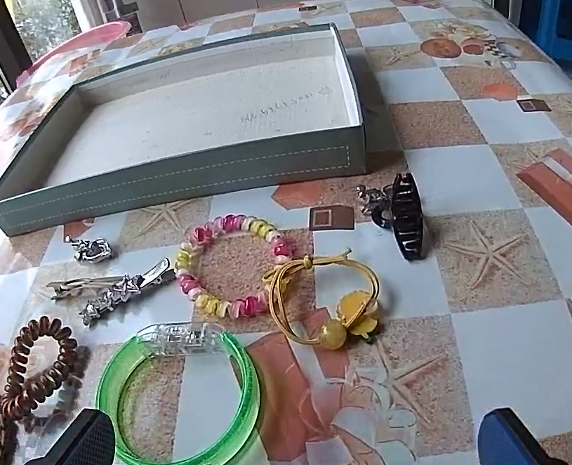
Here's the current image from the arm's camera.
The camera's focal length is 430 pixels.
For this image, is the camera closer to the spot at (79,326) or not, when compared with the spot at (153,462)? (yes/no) No.
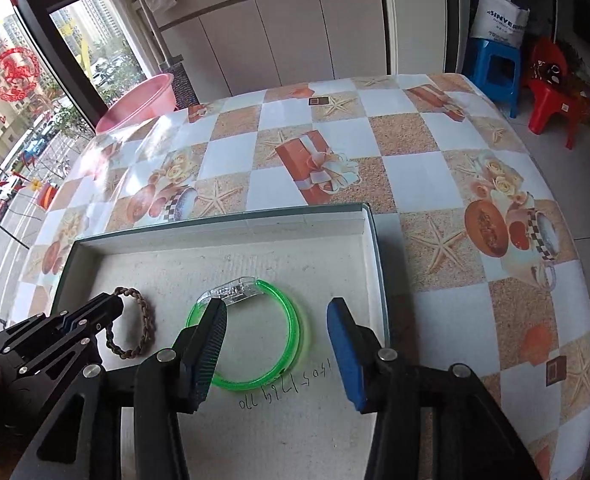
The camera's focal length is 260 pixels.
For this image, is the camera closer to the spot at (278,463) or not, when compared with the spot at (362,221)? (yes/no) Yes.
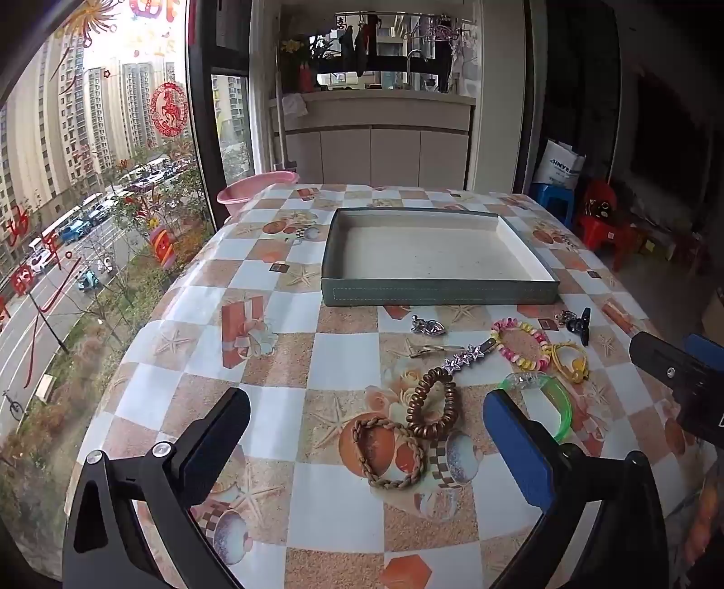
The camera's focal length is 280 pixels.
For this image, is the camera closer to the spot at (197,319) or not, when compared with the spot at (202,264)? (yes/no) Yes.
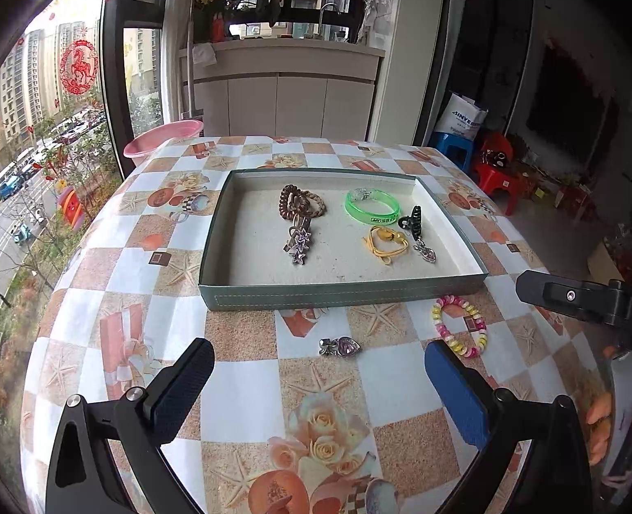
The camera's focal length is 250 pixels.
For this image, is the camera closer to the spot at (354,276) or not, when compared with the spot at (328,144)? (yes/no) Yes.
